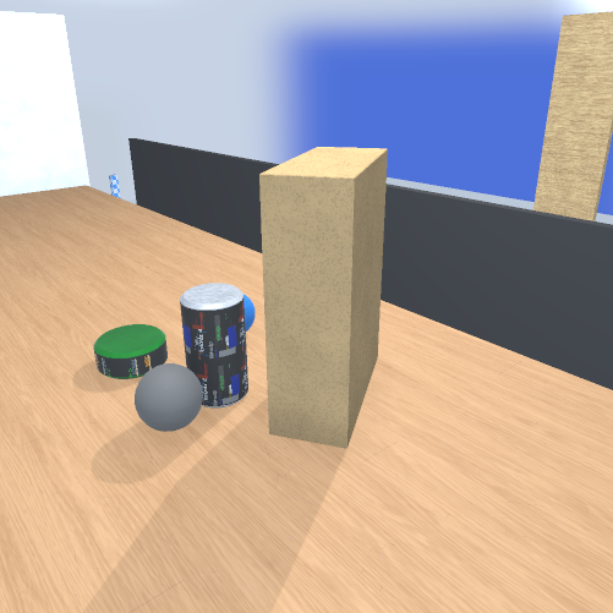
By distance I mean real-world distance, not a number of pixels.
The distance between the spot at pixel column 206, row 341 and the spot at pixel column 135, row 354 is 13 cm.
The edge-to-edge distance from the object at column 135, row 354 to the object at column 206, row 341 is 6 cm.
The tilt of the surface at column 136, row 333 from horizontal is 0°.
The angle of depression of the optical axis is 24°.
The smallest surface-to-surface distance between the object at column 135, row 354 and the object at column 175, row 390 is 7 cm.
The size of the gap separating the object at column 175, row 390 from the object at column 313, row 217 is 7 cm.
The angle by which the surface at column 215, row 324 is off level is 90°.
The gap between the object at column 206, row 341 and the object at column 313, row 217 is 5 cm.
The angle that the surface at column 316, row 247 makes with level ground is 90°.
